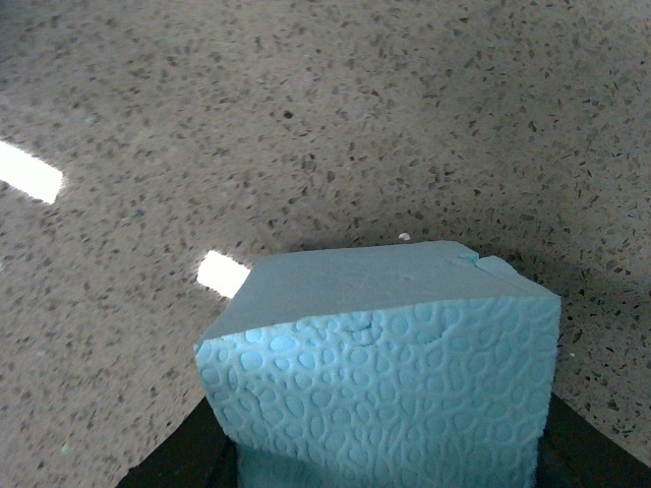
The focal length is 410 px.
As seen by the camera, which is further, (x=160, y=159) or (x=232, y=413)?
(x=160, y=159)

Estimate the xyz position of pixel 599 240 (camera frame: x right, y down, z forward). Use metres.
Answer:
(0.083, -0.003, 0.123)

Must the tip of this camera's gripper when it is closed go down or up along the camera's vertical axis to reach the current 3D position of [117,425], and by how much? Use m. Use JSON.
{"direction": "down", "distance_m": 0.042}

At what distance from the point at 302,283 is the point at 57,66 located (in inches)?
4.85

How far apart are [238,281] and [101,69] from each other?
0.085m

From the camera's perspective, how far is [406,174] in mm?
127

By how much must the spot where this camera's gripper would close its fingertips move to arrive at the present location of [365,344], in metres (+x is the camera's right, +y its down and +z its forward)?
(-0.002, -0.008, -0.038)

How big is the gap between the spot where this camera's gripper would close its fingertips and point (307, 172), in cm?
5.7

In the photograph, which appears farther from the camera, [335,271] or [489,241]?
[489,241]

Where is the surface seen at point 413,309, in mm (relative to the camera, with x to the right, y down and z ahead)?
(13, 9, 62)

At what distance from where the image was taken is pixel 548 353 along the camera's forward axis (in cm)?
6.4

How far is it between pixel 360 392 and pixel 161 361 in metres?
0.102

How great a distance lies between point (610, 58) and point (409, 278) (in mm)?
101

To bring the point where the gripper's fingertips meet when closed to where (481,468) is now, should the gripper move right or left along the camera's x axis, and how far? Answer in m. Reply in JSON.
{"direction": "right", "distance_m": 0.018}

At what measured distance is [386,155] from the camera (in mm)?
127

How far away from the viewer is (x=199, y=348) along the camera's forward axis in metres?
0.064

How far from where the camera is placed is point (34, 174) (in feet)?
0.462

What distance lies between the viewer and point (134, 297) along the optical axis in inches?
5.54

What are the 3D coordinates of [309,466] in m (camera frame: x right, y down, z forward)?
(-0.003, 0.036, 0.067)

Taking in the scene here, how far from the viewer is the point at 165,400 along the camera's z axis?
0.143 m

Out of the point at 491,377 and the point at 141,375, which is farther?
the point at 141,375

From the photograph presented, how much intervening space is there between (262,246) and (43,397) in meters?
0.103

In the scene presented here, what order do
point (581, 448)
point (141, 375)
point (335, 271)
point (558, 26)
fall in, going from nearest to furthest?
point (581, 448)
point (335, 271)
point (558, 26)
point (141, 375)

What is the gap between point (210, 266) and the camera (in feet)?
0.447

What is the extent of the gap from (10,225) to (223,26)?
4.05 inches

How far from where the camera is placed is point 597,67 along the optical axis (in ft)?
0.390

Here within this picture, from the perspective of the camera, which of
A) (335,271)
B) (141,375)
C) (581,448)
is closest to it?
(581,448)
